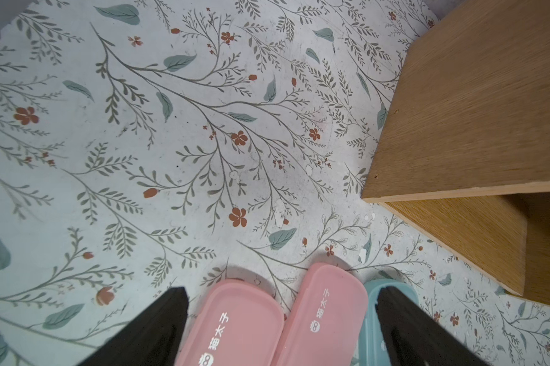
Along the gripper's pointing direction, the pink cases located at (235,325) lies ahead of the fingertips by 1.7 in.
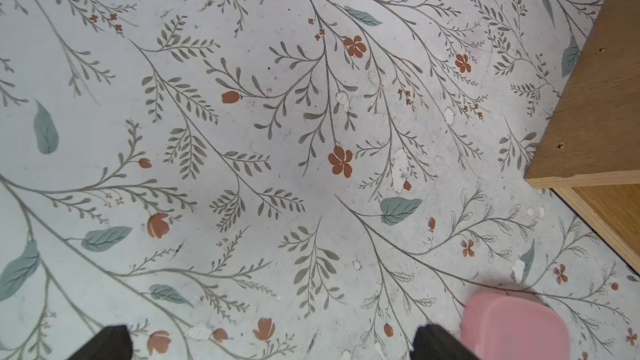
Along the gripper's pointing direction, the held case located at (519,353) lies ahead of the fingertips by 2.8 in.
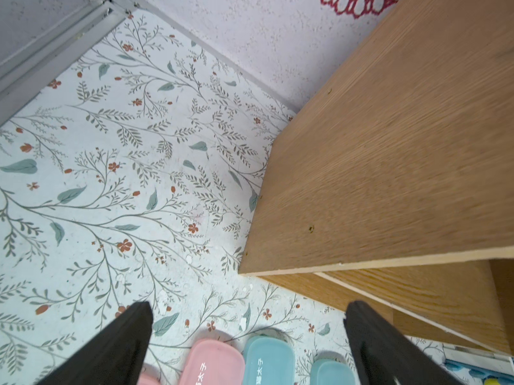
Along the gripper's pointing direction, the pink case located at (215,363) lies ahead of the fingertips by 3.2 in.
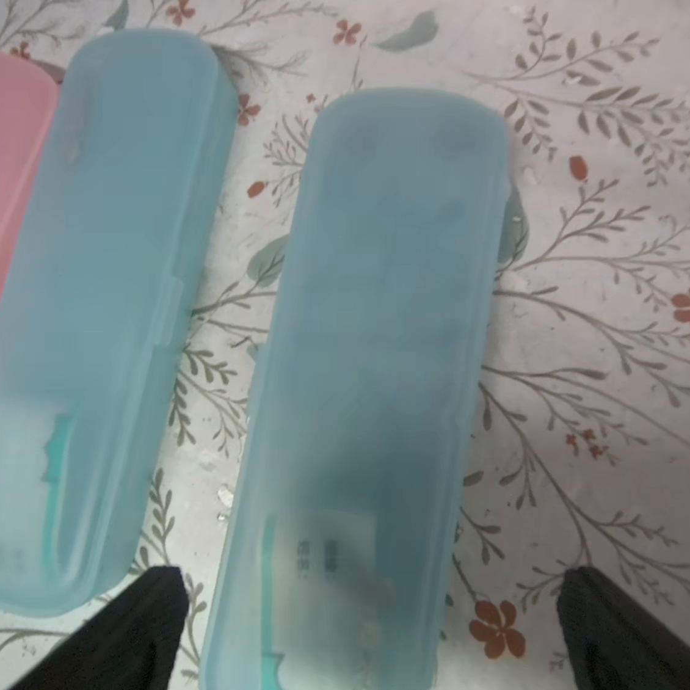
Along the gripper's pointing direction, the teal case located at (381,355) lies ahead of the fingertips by 3.0 in.
